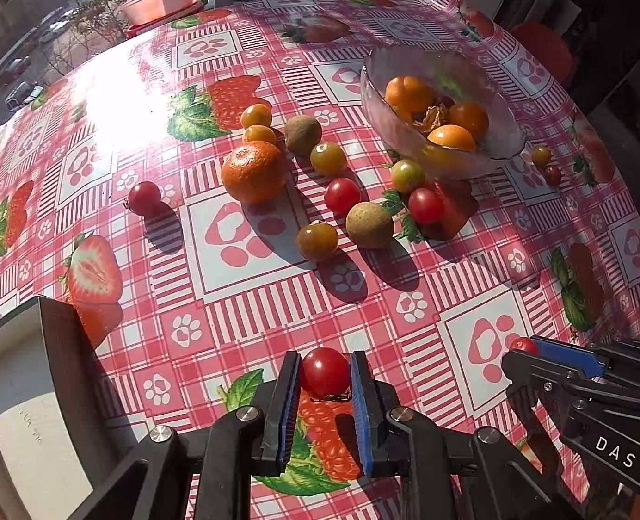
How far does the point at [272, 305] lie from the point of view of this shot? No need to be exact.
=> 6 inches
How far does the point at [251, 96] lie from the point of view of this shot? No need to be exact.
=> 8 inches
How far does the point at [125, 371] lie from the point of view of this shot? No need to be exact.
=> 5 inches
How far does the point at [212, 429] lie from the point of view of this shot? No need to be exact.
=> 3 inches
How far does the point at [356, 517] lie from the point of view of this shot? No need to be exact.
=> 5 inches
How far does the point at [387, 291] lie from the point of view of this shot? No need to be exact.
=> 6 inches
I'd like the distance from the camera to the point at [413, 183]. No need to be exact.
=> 7 inches
